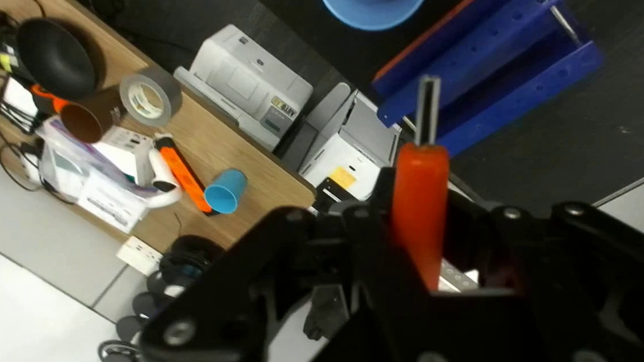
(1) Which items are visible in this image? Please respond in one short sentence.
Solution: An orange-handled tool, a roll of tape, a blue cup, a black pan, white devices and a blue rack-like object are visible.
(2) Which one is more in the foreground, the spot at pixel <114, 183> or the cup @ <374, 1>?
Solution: I'd say the cup @ <374, 1>.
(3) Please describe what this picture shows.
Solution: The picture shows a downward view from a robot's wrist or hand-held gripper, with an orange-handled tool in front of a cluttered wooden surface and a dark floor with other items.
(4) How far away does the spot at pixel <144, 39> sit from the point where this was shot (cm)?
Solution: About 185.6 centimeters from the camera.
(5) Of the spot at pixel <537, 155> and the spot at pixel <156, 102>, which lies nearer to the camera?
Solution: The spot at pixel <537, 155> is closer to the camera.
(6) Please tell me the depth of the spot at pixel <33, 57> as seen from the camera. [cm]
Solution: Estimated at 94.3 centimeters.
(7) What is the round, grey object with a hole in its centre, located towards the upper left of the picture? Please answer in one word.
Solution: Tape
